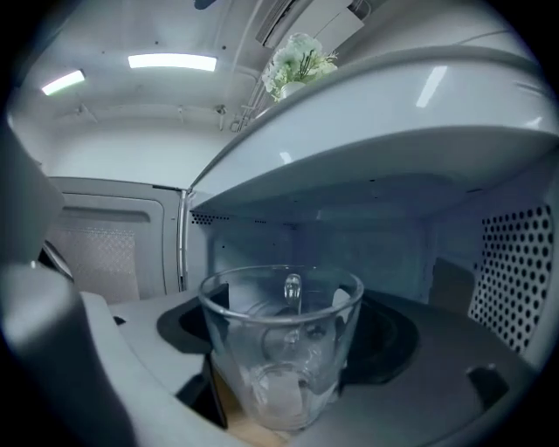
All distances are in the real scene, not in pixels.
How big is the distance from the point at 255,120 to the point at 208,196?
0.248 feet

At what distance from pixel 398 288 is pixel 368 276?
6.7 centimetres

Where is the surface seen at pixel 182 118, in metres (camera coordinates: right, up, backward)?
(-1.989, 2.118, -1.850)

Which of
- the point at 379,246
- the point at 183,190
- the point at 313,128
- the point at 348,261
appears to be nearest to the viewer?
the point at 313,128

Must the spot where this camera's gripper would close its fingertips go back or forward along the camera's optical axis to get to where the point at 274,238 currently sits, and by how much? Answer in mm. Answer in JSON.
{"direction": "forward", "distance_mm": 208}

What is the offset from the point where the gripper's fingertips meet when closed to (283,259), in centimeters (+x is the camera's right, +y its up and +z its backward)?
(1.0, -4.1, -22.7)

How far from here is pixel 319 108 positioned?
3.8 cm

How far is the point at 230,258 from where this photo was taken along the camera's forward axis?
23.4cm

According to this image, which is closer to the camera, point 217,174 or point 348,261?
point 217,174

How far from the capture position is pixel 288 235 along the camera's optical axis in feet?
1.113

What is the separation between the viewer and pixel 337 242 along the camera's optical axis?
11.38 inches

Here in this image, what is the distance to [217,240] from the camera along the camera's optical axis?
0.207 metres

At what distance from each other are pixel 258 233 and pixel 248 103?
2.657 metres

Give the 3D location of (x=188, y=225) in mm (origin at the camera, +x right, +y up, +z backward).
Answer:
(-130, -3, -161)

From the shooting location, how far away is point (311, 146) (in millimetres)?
41

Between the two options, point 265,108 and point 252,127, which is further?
point 265,108

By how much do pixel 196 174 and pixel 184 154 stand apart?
1.611ft

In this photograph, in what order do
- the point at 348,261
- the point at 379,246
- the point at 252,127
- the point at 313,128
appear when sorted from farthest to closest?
the point at 348,261 → the point at 379,246 → the point at 252,127 → the point at 313,128

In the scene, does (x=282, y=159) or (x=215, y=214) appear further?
(x=215, y=214)

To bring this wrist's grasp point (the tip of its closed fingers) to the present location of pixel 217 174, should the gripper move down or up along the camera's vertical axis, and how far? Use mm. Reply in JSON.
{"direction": "up", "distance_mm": 92}

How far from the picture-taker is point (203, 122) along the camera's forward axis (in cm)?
212.9

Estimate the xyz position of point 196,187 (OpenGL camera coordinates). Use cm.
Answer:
(-10.3, 4.4, -14.1)

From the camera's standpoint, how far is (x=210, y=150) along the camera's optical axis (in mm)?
2205

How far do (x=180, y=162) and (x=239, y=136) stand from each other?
2.843m

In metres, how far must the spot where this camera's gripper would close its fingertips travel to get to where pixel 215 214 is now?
0.144

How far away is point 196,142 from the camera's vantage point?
2.078 m
